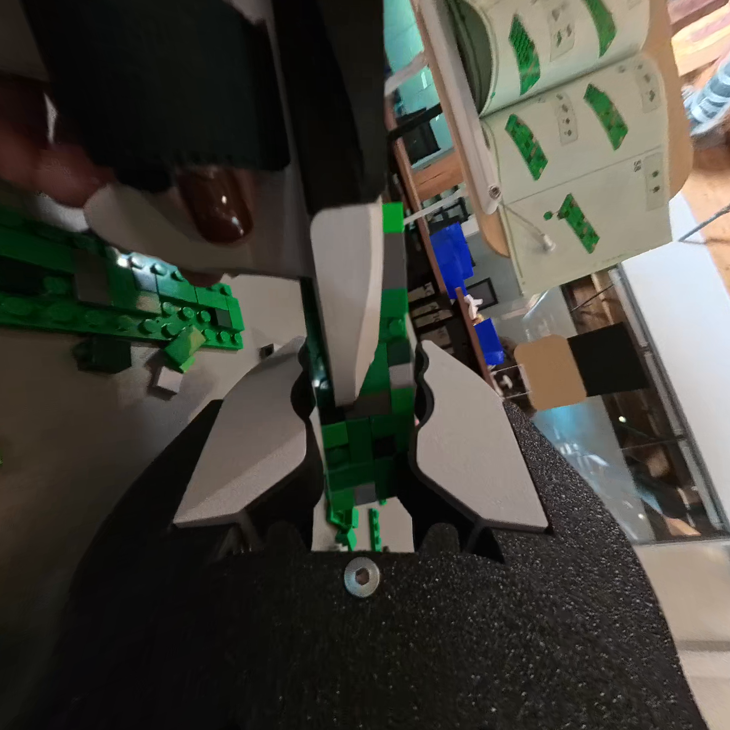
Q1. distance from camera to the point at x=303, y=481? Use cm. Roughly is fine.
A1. 7 cm

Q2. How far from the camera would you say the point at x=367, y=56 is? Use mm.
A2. 48 mm

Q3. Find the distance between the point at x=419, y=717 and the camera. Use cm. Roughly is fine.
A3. 4 cm

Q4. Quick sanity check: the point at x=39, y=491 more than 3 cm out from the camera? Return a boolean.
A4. True

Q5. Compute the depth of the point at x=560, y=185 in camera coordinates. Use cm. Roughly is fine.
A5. 33 cm

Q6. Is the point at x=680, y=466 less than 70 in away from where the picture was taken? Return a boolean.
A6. False

